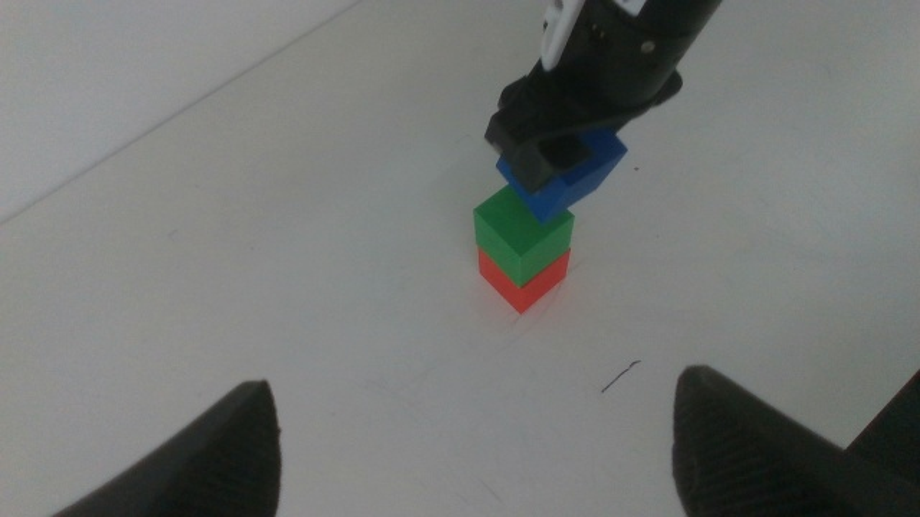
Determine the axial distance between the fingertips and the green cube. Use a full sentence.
The gripper's remaining advance to be level with the green cube is 11.7 inches.
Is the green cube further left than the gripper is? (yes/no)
no
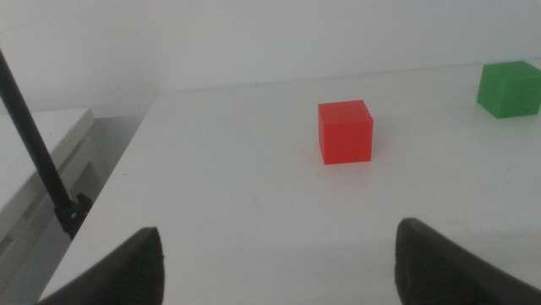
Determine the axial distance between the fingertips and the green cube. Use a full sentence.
The gripper's remaining advance to be level with the green cube is 13.2 inches.
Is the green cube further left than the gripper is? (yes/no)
no
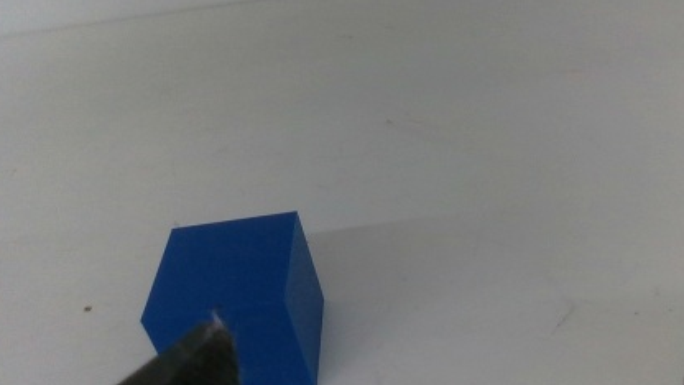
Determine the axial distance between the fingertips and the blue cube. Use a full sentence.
The gripper's remaining advance to be level with the blue cube is 5.3 inches.
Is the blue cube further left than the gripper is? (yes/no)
yes
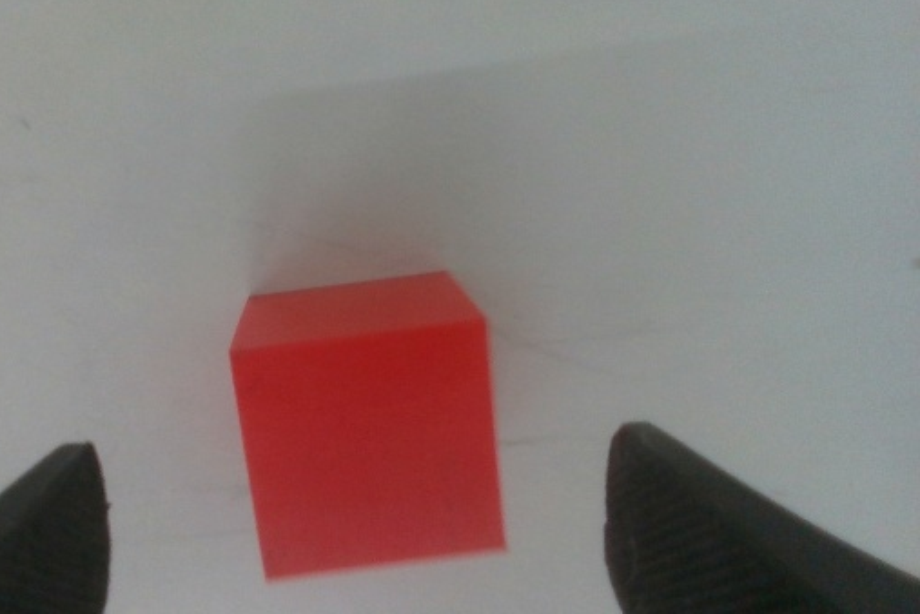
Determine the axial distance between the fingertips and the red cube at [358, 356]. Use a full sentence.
The gripper's remaining advance to be level with the red cube is 0.8 inches.
